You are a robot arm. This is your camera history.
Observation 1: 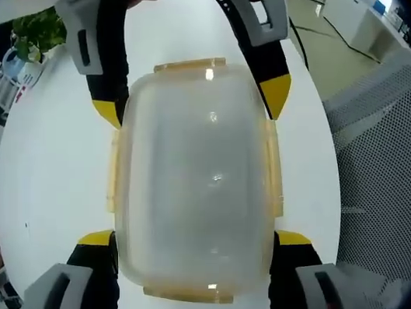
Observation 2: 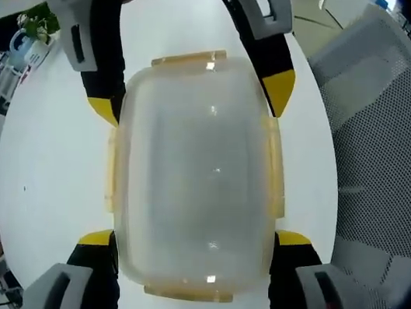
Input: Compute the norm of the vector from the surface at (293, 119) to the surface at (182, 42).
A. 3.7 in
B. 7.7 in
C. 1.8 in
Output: B
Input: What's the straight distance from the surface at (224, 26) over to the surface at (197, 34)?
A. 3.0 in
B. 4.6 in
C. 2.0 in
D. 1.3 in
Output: C
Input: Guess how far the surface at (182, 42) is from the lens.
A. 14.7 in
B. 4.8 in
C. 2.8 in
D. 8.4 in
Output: D
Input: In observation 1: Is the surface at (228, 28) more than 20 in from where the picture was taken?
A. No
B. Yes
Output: A
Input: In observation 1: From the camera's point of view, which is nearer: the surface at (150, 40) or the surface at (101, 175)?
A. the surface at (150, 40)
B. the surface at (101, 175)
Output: B
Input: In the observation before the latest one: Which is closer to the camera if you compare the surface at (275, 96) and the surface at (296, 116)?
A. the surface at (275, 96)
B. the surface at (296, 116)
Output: A
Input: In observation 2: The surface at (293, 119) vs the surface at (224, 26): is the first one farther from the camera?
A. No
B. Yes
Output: A
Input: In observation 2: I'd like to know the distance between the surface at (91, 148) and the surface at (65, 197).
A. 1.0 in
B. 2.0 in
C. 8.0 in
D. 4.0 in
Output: D
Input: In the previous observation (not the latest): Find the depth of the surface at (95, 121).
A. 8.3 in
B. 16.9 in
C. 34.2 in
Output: A
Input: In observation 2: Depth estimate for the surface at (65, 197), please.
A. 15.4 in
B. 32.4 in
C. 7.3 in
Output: C
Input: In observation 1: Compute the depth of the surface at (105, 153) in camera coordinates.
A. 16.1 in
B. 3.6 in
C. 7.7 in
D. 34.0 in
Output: C
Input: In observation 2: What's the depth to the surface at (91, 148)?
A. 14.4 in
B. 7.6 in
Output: B
